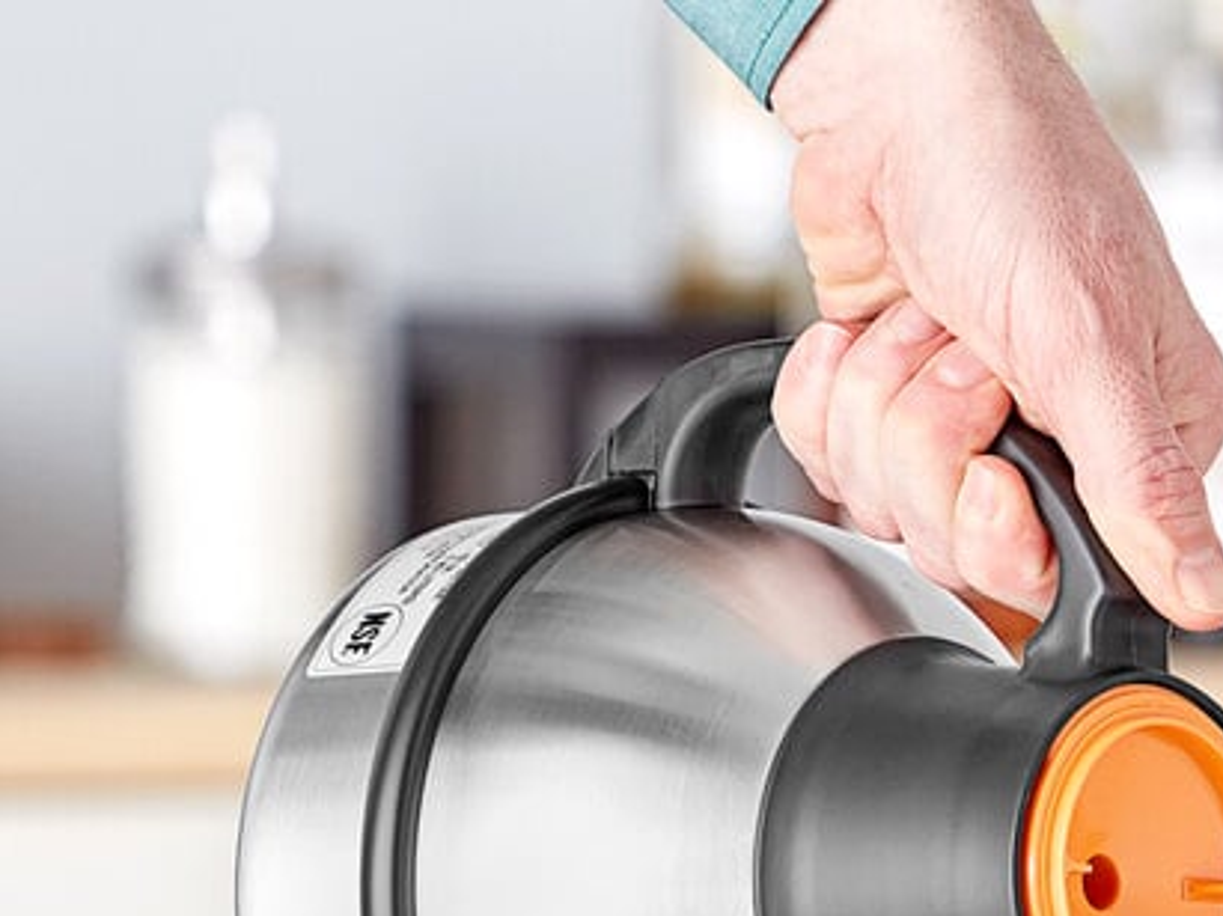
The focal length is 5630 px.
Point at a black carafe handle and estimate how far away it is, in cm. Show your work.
Position in the image: (736, 420)
Endpoints: (641, 402), (1164, 623)
Size in the image = √((1164 − 641)² + (623 − 402)²) = 568 px
Real size ≈ 12.6 cm
Distance from the camera = focal length × real size / size in the image = 5630 × 12.6 / 568 = 124.9 cm
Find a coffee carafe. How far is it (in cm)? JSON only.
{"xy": [730, 887], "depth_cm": 115.8}
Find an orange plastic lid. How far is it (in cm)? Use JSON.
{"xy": [1150, 878], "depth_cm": 110.4}
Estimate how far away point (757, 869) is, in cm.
115.2
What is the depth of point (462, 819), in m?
1.19
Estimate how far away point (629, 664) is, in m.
1.20
